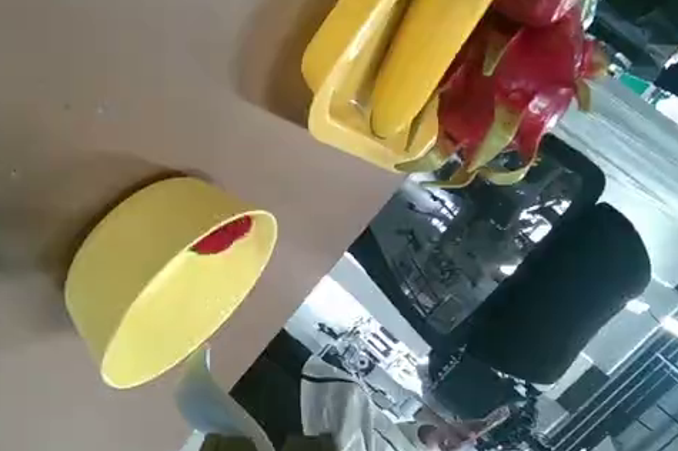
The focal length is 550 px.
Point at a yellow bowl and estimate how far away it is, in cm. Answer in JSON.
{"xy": [147, 281], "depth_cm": 22.9}
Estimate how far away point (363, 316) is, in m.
2.48
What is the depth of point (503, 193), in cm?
116.5
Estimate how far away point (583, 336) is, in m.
1.14
